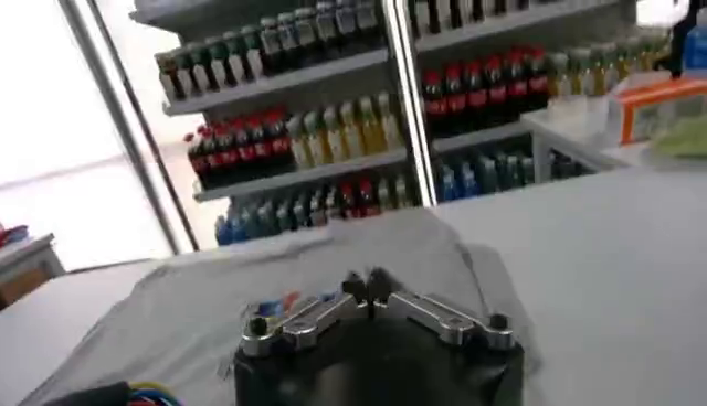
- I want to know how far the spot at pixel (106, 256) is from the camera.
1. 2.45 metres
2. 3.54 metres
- 1
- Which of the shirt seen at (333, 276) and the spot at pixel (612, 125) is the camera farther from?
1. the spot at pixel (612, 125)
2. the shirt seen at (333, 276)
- 1
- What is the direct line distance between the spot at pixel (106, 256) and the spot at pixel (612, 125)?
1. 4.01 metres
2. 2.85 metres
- 2
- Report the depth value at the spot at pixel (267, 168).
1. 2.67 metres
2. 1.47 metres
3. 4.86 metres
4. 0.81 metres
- 2
